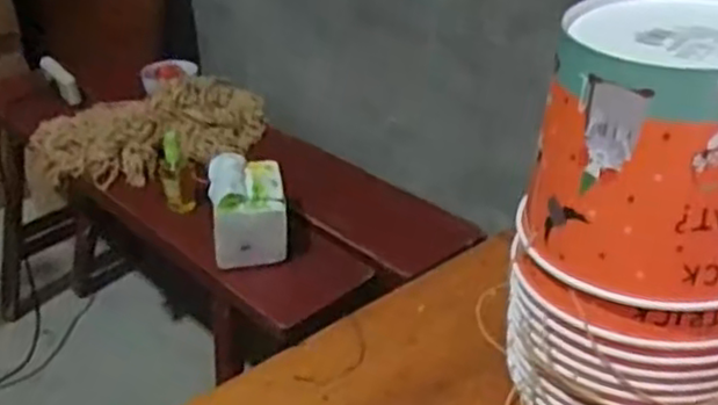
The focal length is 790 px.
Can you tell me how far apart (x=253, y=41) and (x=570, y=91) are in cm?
126.3

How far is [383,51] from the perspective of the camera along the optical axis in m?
1.38

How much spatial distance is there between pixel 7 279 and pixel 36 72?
0.43 metres

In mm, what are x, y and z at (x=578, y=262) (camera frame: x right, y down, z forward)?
(127, 35, 460)

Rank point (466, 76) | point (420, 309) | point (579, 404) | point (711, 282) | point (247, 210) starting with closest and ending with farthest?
1. point (711, 282)
2. point (579, 404)
3. point (420, 309)
4. point (247, 210)
5. point (466, 76)

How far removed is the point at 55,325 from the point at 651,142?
1.44m

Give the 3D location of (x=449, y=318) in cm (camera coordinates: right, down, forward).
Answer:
(7.1, 9.1, 61.8)

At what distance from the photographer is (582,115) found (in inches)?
17.03

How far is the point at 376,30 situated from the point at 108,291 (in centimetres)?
81.9

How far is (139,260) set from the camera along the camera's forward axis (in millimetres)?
1686

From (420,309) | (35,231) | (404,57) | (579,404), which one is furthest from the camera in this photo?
(35,231)

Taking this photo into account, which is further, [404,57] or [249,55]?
[249,55]

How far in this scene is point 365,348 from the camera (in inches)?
23.32

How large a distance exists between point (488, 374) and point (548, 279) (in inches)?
4.47

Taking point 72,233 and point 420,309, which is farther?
point 72,233

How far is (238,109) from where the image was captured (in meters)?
1.31

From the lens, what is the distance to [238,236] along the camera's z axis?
0.97 m

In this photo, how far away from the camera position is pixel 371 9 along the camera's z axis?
1.36 meters

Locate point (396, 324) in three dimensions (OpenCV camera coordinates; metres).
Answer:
(0.029, 0.095, 0.613)

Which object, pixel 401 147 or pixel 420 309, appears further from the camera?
pixel 401 147

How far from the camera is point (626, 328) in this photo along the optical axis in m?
0.46

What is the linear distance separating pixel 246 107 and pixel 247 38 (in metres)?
0.35

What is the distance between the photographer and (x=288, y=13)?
153.7 centimetres
